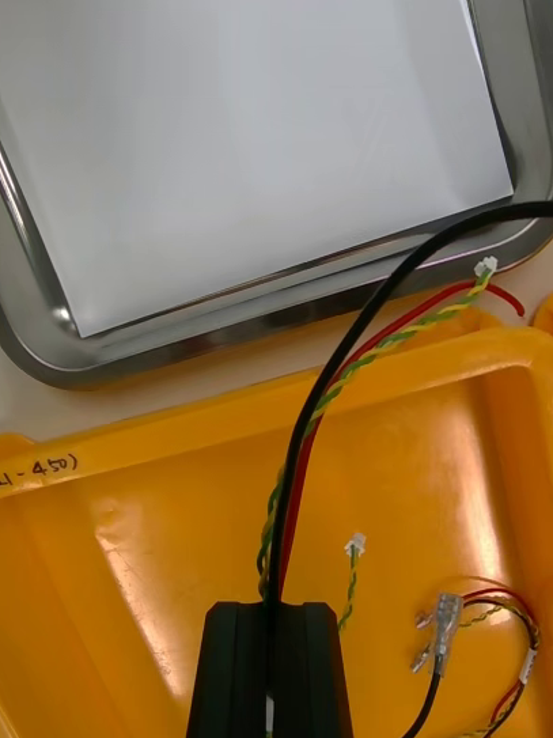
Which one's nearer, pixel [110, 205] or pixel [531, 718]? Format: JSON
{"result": "pixel [110, 205]"}
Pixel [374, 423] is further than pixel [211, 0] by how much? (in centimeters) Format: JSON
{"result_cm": 5.7}
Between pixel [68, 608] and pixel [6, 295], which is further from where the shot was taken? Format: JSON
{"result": "pixel [68, 608]"}
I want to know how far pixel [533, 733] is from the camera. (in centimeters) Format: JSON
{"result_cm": 32.9}
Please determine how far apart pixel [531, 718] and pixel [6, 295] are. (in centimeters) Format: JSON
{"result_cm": 37.8}
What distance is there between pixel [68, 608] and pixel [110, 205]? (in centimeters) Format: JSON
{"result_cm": 24.0}
